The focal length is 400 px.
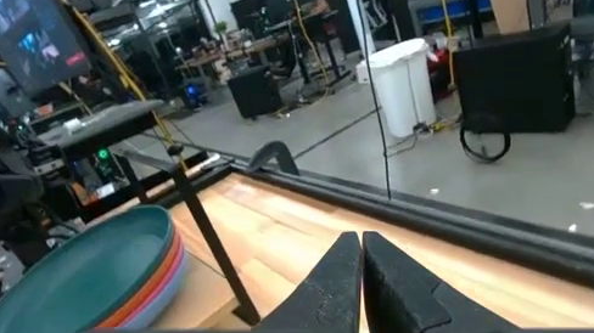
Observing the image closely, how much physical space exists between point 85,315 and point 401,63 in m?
2.69

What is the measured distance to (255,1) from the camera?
4991 millimetres

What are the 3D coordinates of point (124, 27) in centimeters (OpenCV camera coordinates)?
(-222.2, -180.6, 532.8)

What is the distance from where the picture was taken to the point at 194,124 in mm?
5723

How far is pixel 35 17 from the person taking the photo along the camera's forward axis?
3.658 feet

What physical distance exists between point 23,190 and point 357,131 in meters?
3.04

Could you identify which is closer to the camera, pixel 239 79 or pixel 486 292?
pixel 486 292

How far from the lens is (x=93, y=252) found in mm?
459

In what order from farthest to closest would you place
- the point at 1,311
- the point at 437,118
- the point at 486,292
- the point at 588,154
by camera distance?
1. the point at 437,118
2. the point at 588,154
3. the point at 1,311
4. the point at 486,292

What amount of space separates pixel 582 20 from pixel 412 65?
1.04 meters

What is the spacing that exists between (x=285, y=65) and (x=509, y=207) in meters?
3.90

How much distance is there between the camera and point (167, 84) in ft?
18.93

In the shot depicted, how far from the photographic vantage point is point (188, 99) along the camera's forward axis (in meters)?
6.01

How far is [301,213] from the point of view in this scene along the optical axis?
0.57m

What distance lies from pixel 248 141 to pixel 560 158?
2949 mm

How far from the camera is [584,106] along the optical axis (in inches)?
92.56

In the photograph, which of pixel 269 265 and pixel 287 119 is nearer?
pixel 269 265

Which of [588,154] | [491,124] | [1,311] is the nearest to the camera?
[1,311]

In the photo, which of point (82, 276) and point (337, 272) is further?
point (82, 276)

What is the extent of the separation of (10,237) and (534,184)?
1.99 m

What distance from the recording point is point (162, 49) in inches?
217.56

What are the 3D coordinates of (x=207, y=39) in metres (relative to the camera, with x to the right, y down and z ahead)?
(-1.210, -1.736, 5.548)

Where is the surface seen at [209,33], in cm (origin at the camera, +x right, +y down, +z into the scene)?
(-116.8, -180.5, 550.5)
